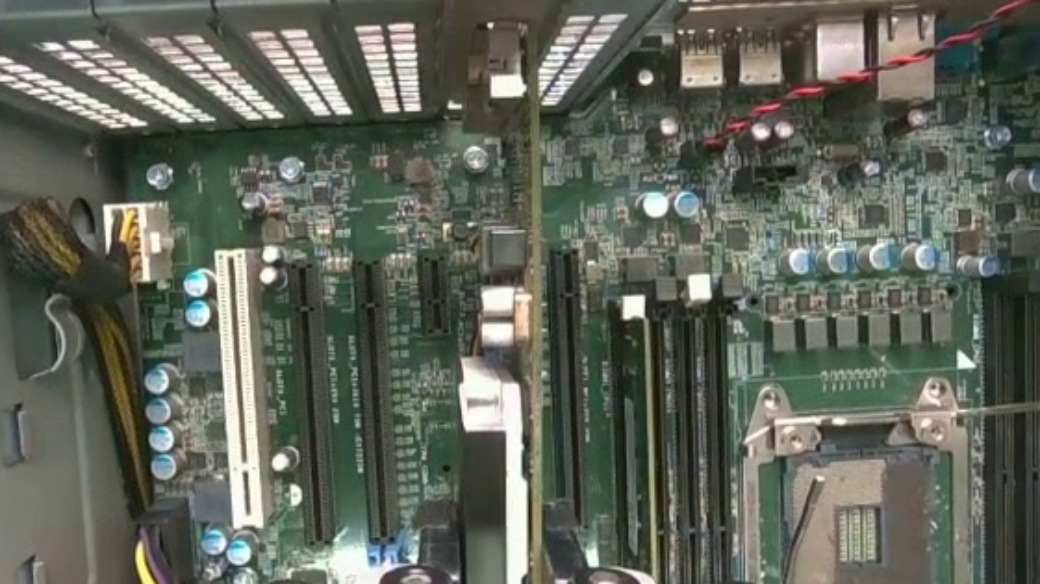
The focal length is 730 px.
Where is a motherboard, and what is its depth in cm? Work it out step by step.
Location: (773, 317)
Edge pixels: (145, 368), (1024, 368)
Size in the image = 1024 - 145 = 879 px
Physical size ~ 28.6 cm
Distance = focal length * physical size / size in the image = 730 * 28.6 / 879 = 23.8 cm
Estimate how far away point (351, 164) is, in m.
0.23
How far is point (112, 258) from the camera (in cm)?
18.6
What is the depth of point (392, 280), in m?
0.23
